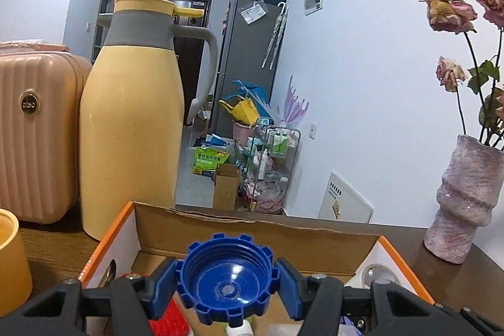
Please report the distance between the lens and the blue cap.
14.9 centimeters.
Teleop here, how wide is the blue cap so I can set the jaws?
4.9 centimeters.
